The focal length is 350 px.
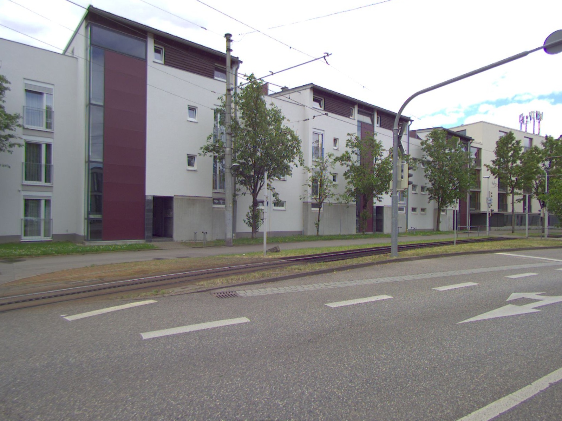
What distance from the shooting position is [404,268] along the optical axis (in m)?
9.86

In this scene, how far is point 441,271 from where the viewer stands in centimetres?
951

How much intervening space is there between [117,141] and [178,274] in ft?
38.1

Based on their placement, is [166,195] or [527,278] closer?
[527,278]

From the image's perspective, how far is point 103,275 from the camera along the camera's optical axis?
8409mm

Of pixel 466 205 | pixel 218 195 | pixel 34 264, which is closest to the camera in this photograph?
pixel 34 264

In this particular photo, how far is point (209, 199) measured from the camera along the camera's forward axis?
2067 centimetres

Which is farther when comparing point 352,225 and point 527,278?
point 352,225

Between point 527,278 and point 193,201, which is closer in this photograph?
point 527,278

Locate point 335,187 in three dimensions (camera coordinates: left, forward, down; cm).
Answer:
(-442, 2820, -182)

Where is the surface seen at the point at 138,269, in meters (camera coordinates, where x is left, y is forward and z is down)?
(3.87, 9.28, 1.56)

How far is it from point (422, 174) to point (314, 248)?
27168mm

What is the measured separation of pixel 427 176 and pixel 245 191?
67.2 feet

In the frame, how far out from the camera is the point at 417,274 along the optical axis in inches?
359

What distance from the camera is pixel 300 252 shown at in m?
14.1

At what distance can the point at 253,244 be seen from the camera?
18.1 metres

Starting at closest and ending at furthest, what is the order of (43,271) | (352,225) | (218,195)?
(43,271), (218,195), (352,225)

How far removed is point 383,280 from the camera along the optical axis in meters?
8.03

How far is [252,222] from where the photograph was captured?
68.5 ft

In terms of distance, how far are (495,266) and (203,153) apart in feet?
51.3

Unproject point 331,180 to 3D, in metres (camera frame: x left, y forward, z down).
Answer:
(-4.07, 27.96, -2.33)

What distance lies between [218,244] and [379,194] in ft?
45.9

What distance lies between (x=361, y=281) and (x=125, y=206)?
13921 mm
